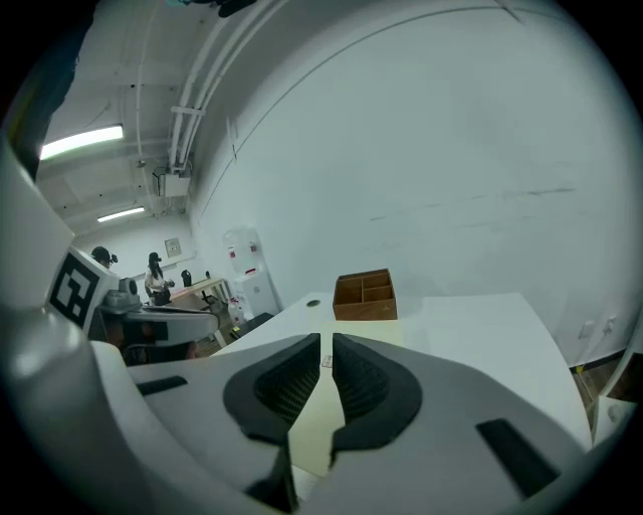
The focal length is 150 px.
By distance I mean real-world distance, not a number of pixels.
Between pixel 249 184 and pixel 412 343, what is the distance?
162.8 centimetres

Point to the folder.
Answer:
[314, 426]

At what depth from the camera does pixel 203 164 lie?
2.067 meters

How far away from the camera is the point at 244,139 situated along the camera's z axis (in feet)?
3.894

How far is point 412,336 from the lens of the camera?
0.335 metres

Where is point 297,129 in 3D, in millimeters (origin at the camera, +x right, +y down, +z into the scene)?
(-163, -845, 823)

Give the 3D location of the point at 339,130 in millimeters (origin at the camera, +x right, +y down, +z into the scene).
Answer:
(89, -688, 681)

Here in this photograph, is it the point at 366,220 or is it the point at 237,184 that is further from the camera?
the point at 237,184

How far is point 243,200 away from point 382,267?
4.835ft

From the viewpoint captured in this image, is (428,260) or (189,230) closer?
(428,260)

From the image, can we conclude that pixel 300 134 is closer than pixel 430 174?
No

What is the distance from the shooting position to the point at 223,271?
253.3 cm

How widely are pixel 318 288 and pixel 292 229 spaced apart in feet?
1.543

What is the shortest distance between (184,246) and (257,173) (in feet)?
15.868

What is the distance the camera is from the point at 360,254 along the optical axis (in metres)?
0.828

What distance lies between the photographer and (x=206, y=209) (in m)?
2.372

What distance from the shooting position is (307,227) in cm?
100.7

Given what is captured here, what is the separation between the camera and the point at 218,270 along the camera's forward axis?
9.141 ft
